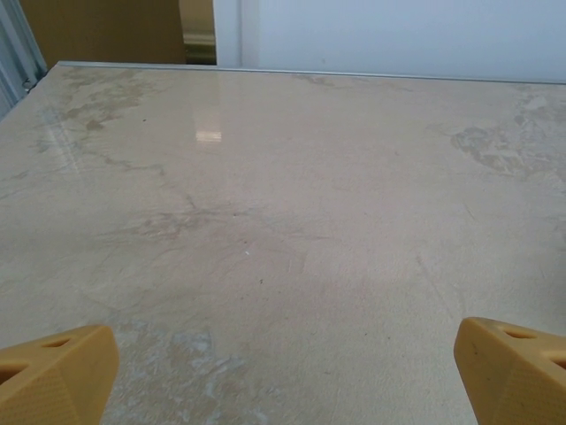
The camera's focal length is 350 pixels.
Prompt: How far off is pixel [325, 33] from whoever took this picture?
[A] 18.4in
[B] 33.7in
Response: A

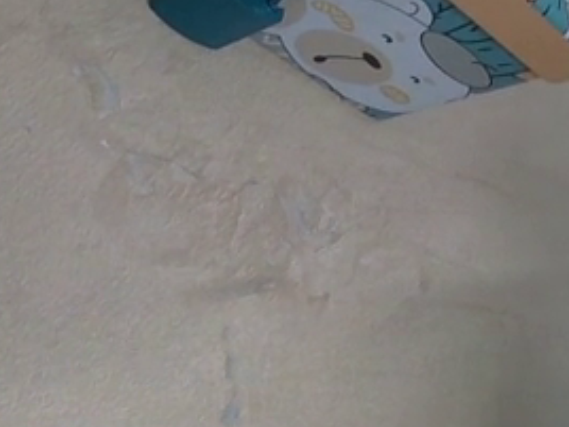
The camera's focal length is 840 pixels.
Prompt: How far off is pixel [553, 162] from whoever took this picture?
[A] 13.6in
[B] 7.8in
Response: A

